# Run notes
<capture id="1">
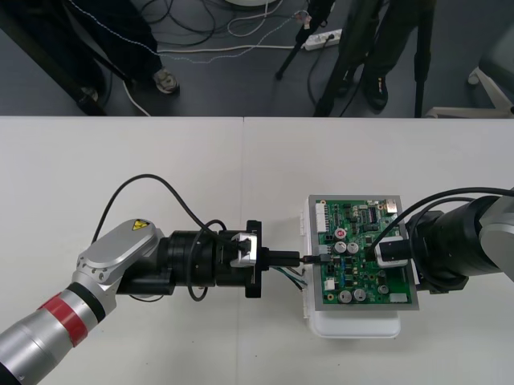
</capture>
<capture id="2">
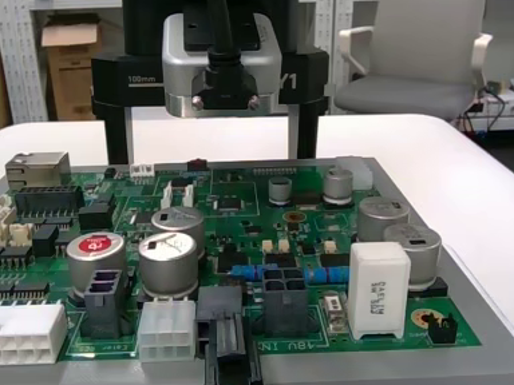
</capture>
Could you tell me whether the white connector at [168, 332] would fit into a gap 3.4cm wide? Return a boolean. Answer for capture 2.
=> true
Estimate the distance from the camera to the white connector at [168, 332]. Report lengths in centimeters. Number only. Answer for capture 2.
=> 13.8
